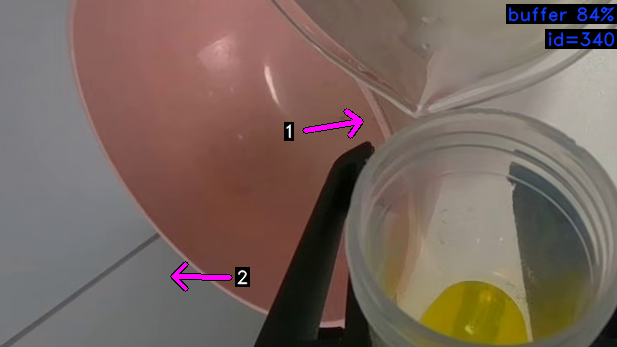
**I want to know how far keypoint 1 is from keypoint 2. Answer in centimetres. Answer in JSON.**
{"estimate_cm": 26.5}

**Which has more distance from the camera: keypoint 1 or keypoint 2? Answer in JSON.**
{"estimate": "keypoint 2"}

